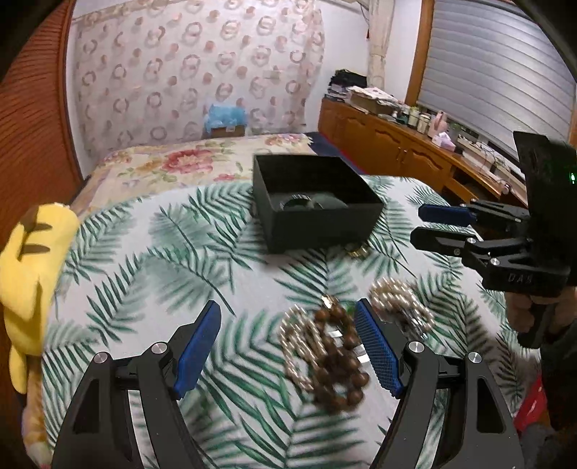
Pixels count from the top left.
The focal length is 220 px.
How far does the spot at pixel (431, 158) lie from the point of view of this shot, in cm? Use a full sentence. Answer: Relative to the camera, the spot at pixel (431, 158) sits at a depth of 110.9cm.
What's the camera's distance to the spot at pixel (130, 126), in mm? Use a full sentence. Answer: The z-distance from the camera to the spot at pixel (130, 126) is 1372mm.
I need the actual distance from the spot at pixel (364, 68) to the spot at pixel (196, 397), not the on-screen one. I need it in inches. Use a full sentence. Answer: The distance from the spot at pixel (364, 68) to the spot at pixel (196, 397) is 104.6in.
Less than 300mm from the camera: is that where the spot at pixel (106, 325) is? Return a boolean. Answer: True
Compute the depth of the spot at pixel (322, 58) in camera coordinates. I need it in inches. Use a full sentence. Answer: The spot at pixel (322, 58) sits 62.8in from the camera.
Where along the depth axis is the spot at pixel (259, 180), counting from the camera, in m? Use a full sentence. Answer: The spot at pixel (259, 180) has a depth from the camera of 0.242m.
